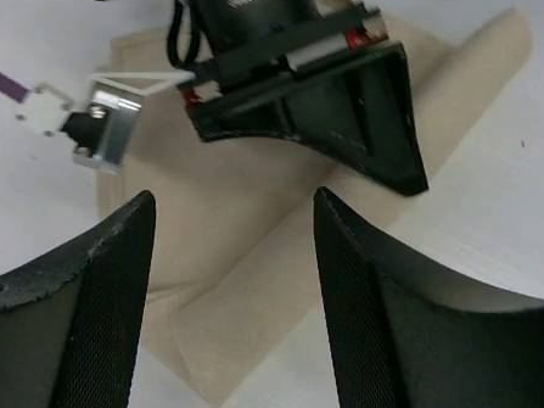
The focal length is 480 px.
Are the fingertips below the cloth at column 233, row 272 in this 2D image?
No
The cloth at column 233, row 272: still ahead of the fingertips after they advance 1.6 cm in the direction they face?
Yes
